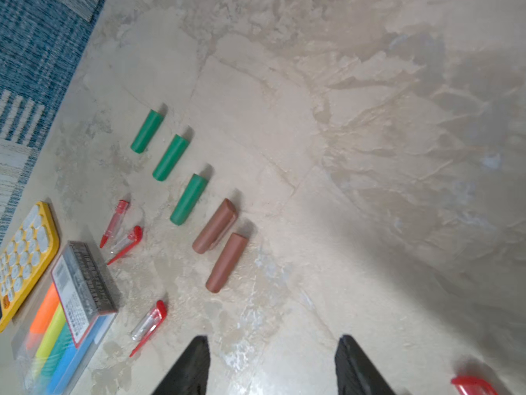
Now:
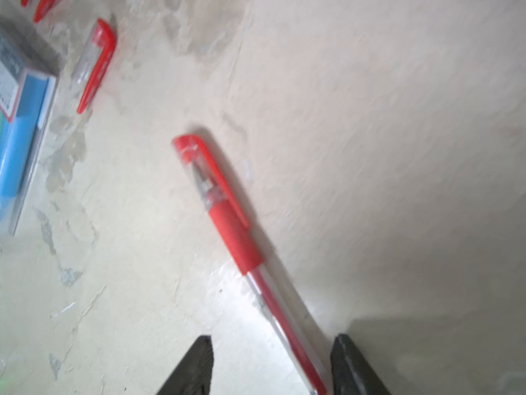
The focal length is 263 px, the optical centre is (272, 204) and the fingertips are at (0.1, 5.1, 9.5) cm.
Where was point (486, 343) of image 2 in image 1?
out of view
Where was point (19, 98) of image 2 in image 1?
[87, 333]
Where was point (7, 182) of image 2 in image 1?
[60, 384]
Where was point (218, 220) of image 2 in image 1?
out of view
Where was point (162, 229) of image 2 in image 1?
out of view
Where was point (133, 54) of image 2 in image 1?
[178, 331]
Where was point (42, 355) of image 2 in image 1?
out of view
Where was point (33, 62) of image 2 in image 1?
[102, 303]
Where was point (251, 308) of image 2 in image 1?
out of view
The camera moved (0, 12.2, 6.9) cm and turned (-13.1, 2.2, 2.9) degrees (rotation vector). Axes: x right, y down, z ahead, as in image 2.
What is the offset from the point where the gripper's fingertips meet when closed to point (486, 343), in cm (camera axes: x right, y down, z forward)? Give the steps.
Match in image 1: out of view, so can't triangulate
Estimated depth: about 7.9 cm
Right of the camera: about 6.4 cm
Down from the camera: about 3.9 cm
Offset = (right, down, depth) - fingertips = (6.4, 3.9, 7.9) - (0.1, 5.1, 9.5) = (6.3, -1.2, -1.6) cm
Between the fingers? no
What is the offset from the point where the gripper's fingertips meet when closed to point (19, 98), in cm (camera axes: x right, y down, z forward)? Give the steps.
Match in image 1: (87, 333)
Lens distortion: small, but non-square pixels can throw off triangulation
Estimated depth: about 17.1 cm
Right of the camera: about -16.5 cm
Down from the camera: about -6.4 cm
Offset = (right, down, depth) - fingertips = (-16.5, -6.4, 17.1) - (0.1, 5.1, 9.5) = (-16.6, -11.5, 7.6) cm
Between the fingers? no
